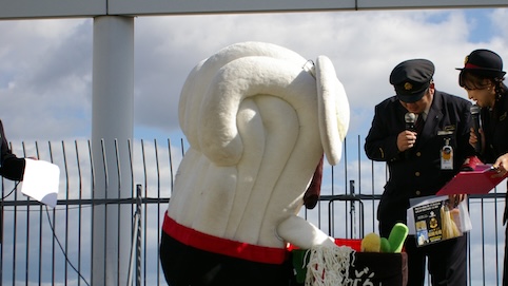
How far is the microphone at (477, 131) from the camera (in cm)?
560.0
